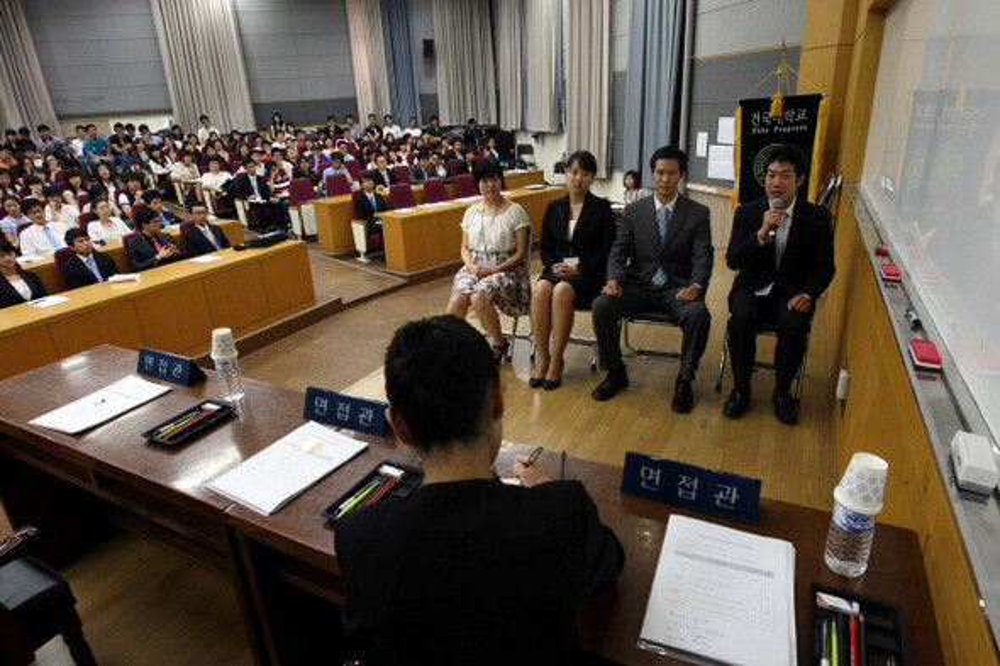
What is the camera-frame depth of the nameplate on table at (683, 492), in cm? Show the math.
Opposite edges: (622, 473), (760, 504)
Physical size across the line of sight ≈ 30.2 cm
Size in the image = √((760 − 622)² + (504 − 473)²) = 141 px
Focal length ≈ 580 px
Distance = focal length × physical size ÷ size in the image = 580 × 30.2 ÷ 141 = 124.2 cm
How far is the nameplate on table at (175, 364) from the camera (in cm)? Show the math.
Opposite edges: (137, 360), (206, 377)
Physical size across the line of sight ≈ 24.8 cm
Size in the image = √((206 − 137)² + (377 − 360)²) = 71 px
Distance = focal length × physical size ÷ size in the image = 580 × 24.8 ÷ 71 = 202.6 cm
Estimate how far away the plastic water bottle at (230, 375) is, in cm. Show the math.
Opposite edges: (220, 327), (240, 413)
Physical size across the line of sight ≈ 28.2 cm
Size in the image = √((240 − 220)² + (413 − 327)²) = 88 px
Distance = focal length × physical size ÷ size in the image = 580 × 28.2 ÷ 88 = 185.9 cm
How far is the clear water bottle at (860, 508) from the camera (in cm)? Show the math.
Opposite edges: (865, 452), (845, 577)
Physical size across the line of sight ≈ 22.2 cm
Size in the image = √((865 − 845)² + (577 − 452)²) = 127 px
Distance = focal length × physical size ÷ size in the image = 580 × 22.2 ÷ 127 = 101.4 cm
